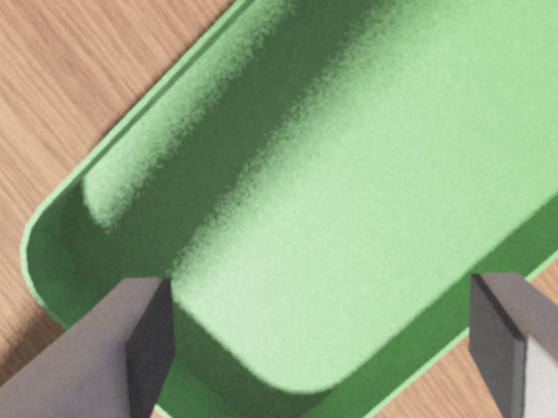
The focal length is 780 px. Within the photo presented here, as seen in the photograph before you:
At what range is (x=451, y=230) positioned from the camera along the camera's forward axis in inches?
16.01

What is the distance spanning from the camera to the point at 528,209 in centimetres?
40.2

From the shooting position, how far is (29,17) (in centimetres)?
39.2

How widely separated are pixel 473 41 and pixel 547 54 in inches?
1.46

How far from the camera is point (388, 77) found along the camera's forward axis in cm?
38.8

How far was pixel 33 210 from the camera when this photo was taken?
0.418 meters

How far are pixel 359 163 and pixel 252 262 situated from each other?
77 millimetres

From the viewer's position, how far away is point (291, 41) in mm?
386

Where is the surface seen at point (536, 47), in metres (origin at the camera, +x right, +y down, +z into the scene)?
(0.127, -0.079, 0.381)

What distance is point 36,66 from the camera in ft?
1.306

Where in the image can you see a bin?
(372, 154)

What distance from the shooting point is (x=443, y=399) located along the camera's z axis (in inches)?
17.11

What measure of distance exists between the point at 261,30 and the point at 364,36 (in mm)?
51

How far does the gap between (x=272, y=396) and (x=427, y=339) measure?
98mm

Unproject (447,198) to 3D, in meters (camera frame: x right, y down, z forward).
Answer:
(0.087, -0.006, 0.402)
